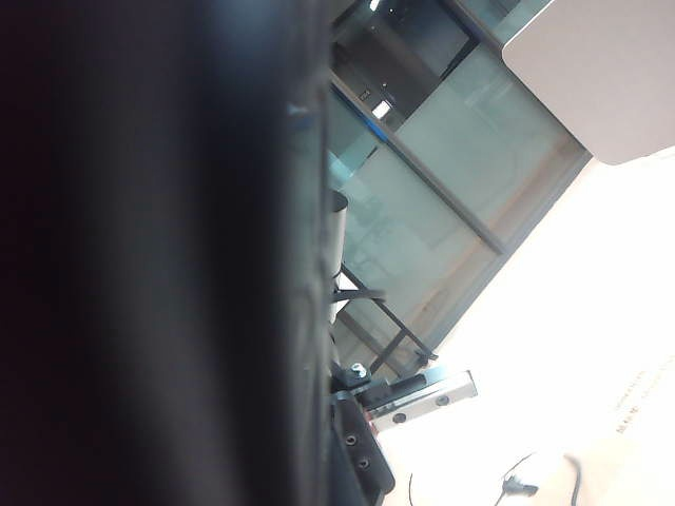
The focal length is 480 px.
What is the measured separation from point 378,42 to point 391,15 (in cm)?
18.9

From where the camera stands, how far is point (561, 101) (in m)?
0.90

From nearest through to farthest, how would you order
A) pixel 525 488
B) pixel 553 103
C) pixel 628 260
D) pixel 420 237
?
pixel 525 488, pixel 628 260, pixel 553 103, pixel 420 237

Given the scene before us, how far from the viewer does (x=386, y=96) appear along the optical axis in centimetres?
276.8

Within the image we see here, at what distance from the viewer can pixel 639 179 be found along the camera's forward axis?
2.893ft

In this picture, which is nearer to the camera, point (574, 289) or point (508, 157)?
point (574, 289)

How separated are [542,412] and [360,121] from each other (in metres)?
2.35

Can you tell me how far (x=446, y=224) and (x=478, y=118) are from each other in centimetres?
69.2

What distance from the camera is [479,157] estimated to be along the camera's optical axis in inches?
115.17

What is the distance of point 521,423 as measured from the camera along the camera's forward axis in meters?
0.63

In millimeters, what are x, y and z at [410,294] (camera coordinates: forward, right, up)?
(2745, 386, -248)

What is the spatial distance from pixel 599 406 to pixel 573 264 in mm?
353

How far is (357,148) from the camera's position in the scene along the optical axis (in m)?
2.74

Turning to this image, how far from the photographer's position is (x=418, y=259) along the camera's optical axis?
2.77 m

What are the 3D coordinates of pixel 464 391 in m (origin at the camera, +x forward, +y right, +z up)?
(0.239, 0.060, -0.070)

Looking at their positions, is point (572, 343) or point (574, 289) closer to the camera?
point (572, 343)

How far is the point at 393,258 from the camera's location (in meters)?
2.75

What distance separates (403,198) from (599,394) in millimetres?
2280

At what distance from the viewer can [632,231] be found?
30.17 inches

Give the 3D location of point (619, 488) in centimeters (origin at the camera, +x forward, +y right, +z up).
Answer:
(38.0, 21.9, -18.8)

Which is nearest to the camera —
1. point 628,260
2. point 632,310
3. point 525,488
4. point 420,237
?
point 525,488

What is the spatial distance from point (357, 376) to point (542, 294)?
0.70 metres

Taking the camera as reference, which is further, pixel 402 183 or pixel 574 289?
pixel 402 183
